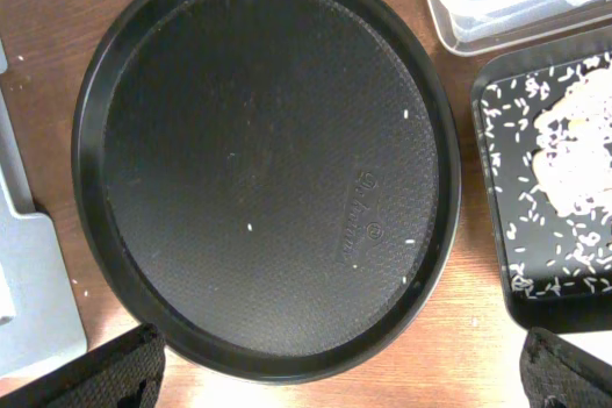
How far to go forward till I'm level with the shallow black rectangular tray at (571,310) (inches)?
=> 5.6 inches.
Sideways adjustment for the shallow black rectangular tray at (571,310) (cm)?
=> Right by 16.4 centimetres.
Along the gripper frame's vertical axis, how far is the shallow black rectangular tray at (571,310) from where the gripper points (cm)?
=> Down by 10.6 centimetres.
